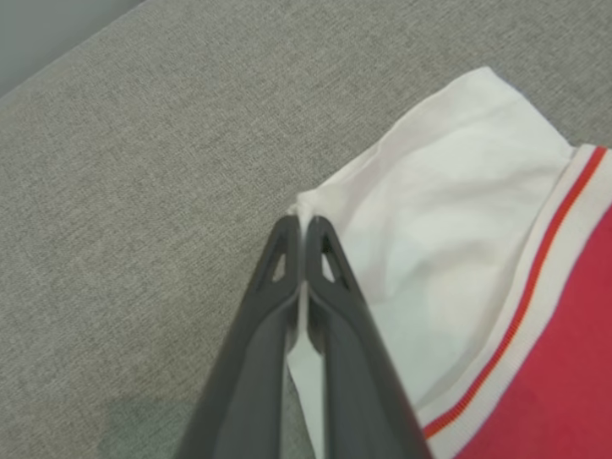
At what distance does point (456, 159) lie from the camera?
160mm

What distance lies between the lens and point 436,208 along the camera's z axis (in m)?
0.157

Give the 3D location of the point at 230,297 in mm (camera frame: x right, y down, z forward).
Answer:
(-29, 26, 158)

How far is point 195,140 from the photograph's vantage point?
6.90 inches

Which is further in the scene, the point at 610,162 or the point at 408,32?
the point at 408,32

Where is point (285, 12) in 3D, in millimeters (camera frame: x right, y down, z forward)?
(-10, -106, 193)

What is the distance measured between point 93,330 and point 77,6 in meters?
0.454

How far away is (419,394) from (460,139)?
3.74 inches

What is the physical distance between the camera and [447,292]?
0.501 ft

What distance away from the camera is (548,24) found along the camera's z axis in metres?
0.183

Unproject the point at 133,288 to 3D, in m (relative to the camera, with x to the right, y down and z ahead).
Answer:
(-0.067, 0.023, 0.160)

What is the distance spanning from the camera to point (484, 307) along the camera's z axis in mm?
153

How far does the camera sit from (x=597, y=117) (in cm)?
17.1

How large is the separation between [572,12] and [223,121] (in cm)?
16.6

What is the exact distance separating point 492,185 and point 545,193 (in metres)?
0.021

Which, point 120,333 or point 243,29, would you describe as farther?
point 243,29

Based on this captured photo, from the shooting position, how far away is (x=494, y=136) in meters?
0.163

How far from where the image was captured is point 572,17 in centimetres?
18.4

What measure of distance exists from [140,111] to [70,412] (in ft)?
0.416

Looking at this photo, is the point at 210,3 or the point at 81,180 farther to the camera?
the point at 210,3

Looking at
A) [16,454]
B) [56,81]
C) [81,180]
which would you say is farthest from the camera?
[56,81]

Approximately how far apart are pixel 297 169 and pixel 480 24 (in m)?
0.109

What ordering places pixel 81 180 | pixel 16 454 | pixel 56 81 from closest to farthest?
pixel 16 454 < pixel 81 180 < pixel 56 81
